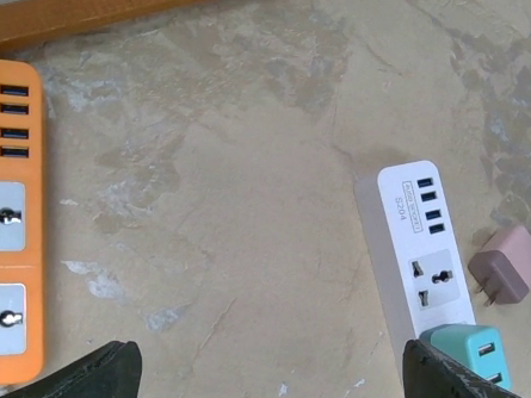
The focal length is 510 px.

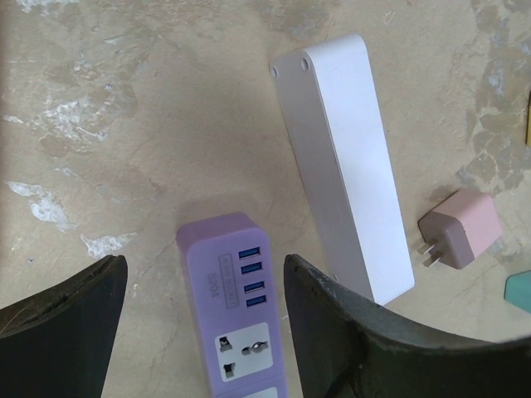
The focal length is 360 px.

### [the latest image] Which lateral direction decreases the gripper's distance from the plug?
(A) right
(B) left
A

